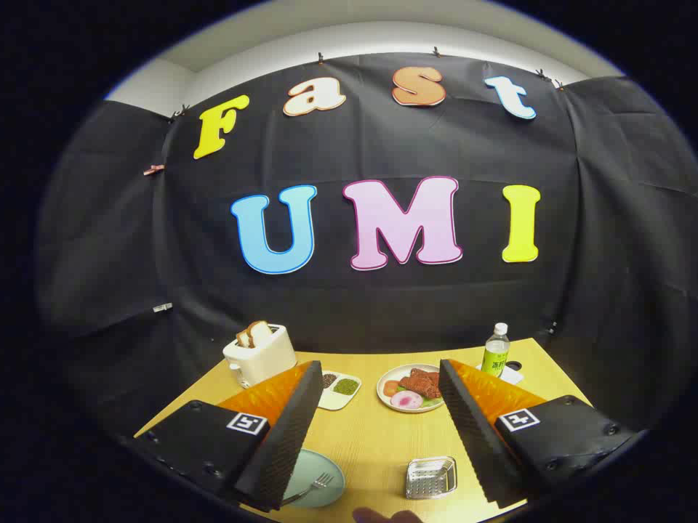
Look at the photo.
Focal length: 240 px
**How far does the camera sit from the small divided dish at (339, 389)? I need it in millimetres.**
573 mm

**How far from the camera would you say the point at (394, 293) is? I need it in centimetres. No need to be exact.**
78 cm

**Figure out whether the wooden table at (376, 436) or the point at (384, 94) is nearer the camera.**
the wooden table at (376, 436)

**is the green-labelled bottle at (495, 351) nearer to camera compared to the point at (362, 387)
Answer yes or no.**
yes

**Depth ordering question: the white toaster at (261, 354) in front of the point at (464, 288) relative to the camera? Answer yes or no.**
yes

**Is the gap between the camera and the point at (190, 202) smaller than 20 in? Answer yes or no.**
no

